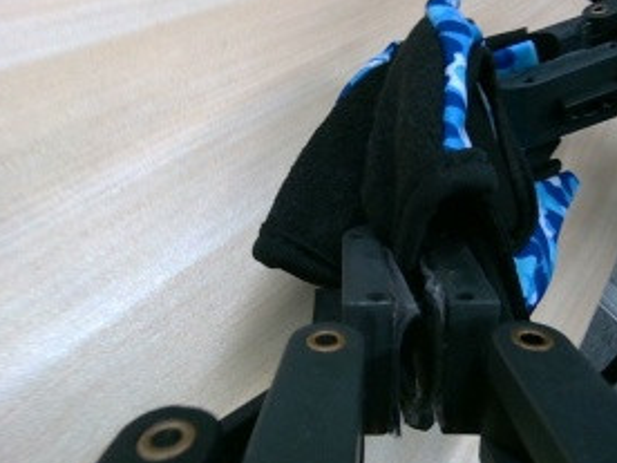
1. How far is pixel (16, 372) from where the picture was taken?
Options: 15.9 centimetres | 5.7 centimetres | 8.0 centimetres | 11.3 centimetres
11.3 centimetres
2. How far is pixel (327, 390) from where the picture was taken?
Options: 2.1 centimetres | 5.9 centimetres | 3.6 centimetres
5.9 centimetres
3. How far is pixel (12, 240) from where the picture was taken?
Options: 8.5 centimetres | 18.9 centimetres | 12.7 centimetres
12.7 centimetres
4. How far is pixel (7, 448) from where the picture was taken?
Options: 5.7 centimetres | 10.5 centimetres
10.5 centimetres
5. How far is pixel (226, 126) from where the picture was taken?
Options: 32.4 centimetres | 16.9 centimetres
16.9 centimetres
6. How far is pixel (162, 135) from where the picture was taken?
Options: 15.8 centimetres | 6.1 centimetres | 9.8 centimetres | 3.8 centimetres
15.8 centimetres
7. depth from camera for pixel (376, 238)
Options: 9.4 centimetres | 2.2 centimetres | 4.5 centimetres
9.4 centimetres
